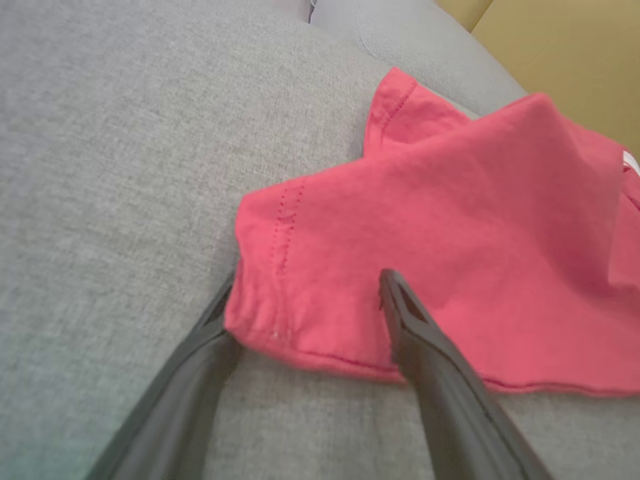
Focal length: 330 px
1. nearer the camera? the spot at pixel (500,357) or the spot at pixel (639,204)
Tell me briefly.
It looks like the spot at pixel (500,357) is nearer.
2. From the camera, how far is the spot at pixel (567,257) (centimeters)? Tell me briefly.
I'd estimate 15.9 cm.
3. I'd like the distance from the camera to the spot at pixel (266,303). In centimeters, please. Tell me briefly.
Looks like 8.7 cm.
4. i need the depth for the spot at pixel (257,391)
In centimeters, please. Tell me briefly.
Roughly 8.3 cm from the viewpoint.
5. How far away from the viewer does the spot at pixel (527,257) sit (centimeters)? Tell me briefly.
Maybe 15.2 cm.
6. From this vantage point, how far off is the spot at pixel (129,127) (centimeters)? Tell me briefly.
Depth: 10.9 cm.
7. Please determine how far apart the spot at pixel (500,357) and the spot at pixel (257,391) are. In centimeters, please. Tell me briefly.
9.0 cm or so.
